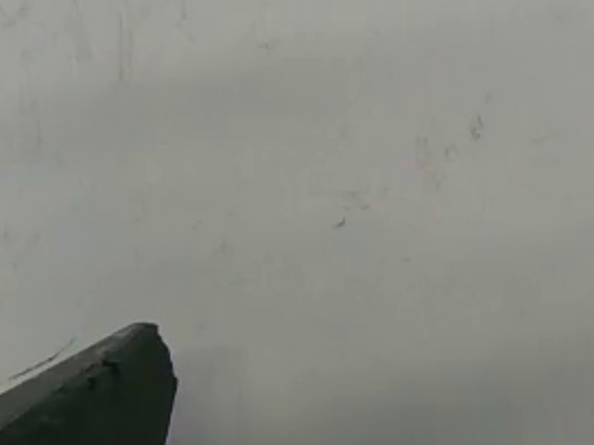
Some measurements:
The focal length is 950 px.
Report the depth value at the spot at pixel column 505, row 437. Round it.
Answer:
Close to 17 cm.
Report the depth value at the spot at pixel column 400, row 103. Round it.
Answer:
Close to 20 cm.
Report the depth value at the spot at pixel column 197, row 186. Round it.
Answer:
Close to 20 cm.
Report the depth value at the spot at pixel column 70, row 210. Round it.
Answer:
Close to 20 cm.
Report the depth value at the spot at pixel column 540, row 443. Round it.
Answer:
Close to 17 cm.
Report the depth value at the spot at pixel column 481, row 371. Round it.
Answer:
Close to 18 cm.
